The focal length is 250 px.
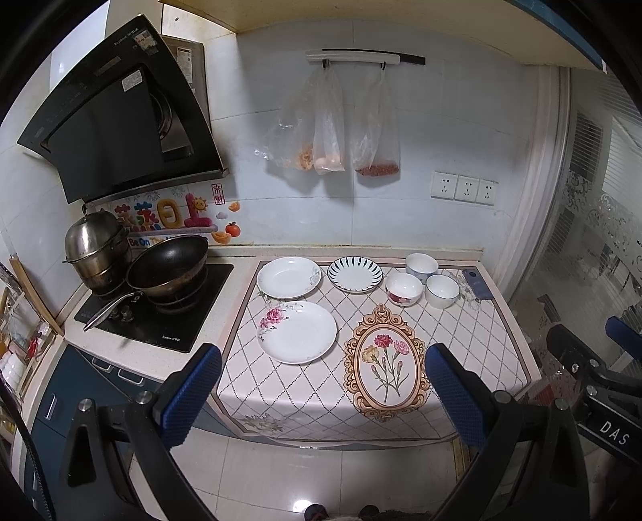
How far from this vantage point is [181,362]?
0.56 metres

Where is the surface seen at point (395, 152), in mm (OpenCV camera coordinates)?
(217, -360, 654)

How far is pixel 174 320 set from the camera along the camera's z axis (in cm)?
66.9

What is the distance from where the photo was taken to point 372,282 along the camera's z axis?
805 mm

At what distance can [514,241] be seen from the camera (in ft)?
2.25

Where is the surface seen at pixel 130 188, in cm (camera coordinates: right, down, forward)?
(-73.7, -32.2, 68.7)

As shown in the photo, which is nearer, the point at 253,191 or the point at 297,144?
the point at 297,144

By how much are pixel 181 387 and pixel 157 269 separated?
34.45 inches

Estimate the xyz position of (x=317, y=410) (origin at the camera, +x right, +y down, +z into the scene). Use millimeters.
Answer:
(-13, 310, 488)

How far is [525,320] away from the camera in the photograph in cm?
72.2

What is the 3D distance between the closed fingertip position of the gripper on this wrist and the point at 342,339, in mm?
519

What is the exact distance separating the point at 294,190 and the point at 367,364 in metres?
0.58

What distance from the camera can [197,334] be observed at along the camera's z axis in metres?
0.64

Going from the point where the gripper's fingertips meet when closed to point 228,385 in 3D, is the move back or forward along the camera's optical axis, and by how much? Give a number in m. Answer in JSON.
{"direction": "forward", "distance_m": 0.382}

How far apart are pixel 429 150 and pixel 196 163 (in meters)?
0.73

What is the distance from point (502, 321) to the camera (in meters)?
0.62

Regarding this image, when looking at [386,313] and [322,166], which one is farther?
[386,313]

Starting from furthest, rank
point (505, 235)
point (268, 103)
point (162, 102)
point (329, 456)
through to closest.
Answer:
point (329, 456) > point (505, 235) > point (268, 103) > point (162, 102)

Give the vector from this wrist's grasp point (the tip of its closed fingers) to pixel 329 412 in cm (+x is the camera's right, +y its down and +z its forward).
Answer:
(1.5, 27.9, 35.8)

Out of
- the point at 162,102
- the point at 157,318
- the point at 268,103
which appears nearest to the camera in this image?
the point at 162,102

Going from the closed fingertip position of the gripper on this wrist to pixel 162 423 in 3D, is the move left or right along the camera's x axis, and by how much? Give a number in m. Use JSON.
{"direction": "left", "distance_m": 0.055}

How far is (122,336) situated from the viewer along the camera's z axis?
23.62 inches

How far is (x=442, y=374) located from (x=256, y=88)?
0.80m

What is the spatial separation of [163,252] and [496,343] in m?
1.17

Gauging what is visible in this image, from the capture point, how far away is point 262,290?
29.56 inches

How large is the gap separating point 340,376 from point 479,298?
544 mm
